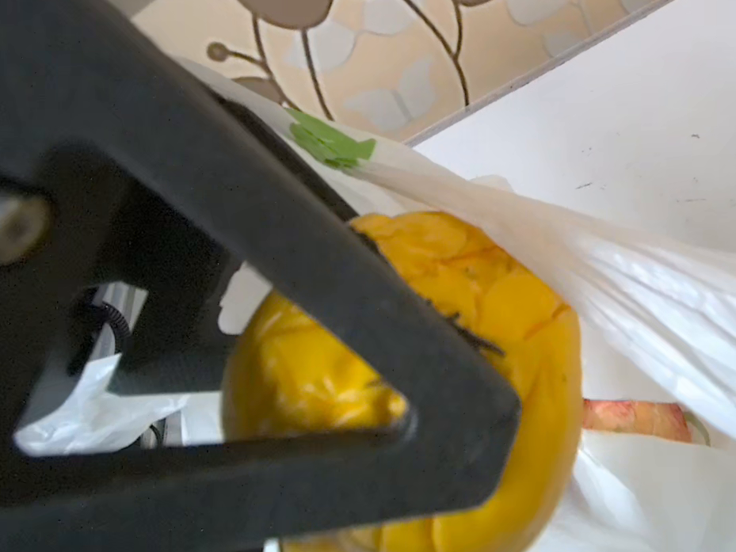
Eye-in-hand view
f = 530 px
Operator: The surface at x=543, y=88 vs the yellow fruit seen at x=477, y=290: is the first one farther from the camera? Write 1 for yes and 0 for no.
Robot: 1
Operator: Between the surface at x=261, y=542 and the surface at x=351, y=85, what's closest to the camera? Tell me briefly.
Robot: The surface at x=261, y=542 is nearer.
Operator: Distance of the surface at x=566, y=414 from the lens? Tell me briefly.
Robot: Close to 88 mm.
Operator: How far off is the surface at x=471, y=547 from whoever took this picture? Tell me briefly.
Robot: Its depth is about 86 mm.
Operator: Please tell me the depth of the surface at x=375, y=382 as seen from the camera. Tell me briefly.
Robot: I'd estimate 79 mm.
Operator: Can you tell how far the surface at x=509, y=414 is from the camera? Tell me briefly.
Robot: The depth is 74 mm.
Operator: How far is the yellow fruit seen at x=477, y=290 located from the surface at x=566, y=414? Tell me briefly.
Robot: Roughly 25 mm in a straight line.
